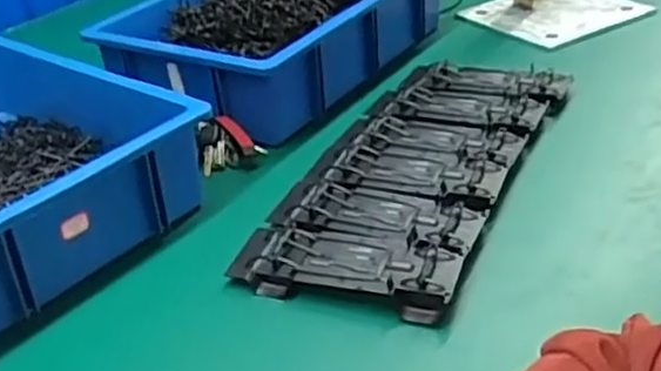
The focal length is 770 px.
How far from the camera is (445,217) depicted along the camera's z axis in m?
0.695

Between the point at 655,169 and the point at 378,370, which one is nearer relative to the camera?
the point at 378,370

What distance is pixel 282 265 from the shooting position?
654mm

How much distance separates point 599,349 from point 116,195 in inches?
16.73

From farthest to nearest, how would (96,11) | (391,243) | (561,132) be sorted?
(96,11) > (561,132) > (391,243)

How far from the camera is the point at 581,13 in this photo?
1137 millimetres

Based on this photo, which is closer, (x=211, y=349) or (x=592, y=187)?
(x=211, y=349)

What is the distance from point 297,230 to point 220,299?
0.092 meters

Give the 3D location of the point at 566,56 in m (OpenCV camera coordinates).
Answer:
(0.295, -0.163, 0.990)

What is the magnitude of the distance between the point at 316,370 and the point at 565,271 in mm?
220

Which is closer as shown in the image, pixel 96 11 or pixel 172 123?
pixel 172 123

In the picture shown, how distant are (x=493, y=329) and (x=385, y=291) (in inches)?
3.37

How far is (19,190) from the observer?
73.8 cm

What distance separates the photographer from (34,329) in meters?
0.641

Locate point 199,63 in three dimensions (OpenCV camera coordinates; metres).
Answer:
(-0.144, -0.133, 0.827)

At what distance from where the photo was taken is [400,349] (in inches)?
23.66

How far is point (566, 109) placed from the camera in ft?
2.909

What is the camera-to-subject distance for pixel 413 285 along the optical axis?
0.614m

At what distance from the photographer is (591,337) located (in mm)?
434

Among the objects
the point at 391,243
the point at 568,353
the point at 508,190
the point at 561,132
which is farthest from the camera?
the point at 561,132

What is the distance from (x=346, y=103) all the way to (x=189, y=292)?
1.214 feet

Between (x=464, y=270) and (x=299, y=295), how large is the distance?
0.444 ft

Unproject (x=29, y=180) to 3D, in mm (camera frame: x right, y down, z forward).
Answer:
(-301, -5, 749)
